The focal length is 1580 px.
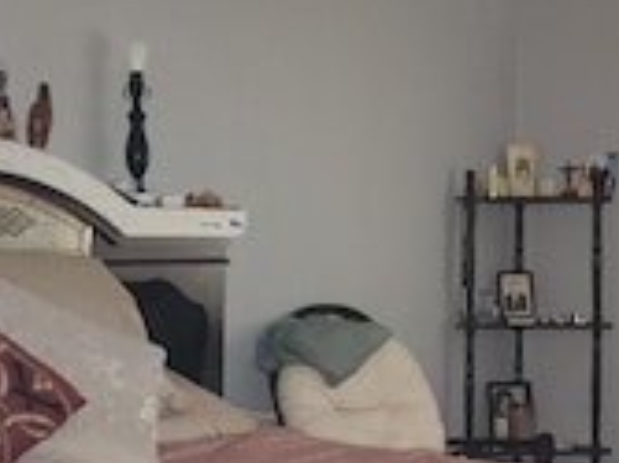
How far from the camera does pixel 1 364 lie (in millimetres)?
2804

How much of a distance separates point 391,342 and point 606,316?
0.96m

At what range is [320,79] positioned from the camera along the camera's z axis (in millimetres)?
4492

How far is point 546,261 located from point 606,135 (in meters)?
0.45

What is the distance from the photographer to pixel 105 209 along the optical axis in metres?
3.63

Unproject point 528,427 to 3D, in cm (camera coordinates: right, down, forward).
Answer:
(69, 62, 490)

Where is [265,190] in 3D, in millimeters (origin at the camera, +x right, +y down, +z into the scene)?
(-118, -109, 4309)

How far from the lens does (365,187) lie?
15.2 ft

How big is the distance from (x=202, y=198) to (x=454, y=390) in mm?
1423

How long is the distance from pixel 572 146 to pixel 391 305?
2.72 ft

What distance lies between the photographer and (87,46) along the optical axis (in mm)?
3847

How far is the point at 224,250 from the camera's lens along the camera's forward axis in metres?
3.99

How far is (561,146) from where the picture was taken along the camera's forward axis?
5.05 m

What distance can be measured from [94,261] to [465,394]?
72.1 inches

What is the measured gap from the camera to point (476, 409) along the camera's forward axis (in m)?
5.04

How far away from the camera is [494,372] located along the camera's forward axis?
5.10 m

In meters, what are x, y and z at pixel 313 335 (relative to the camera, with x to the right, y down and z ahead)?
(0.01, 0.27, 4.15)
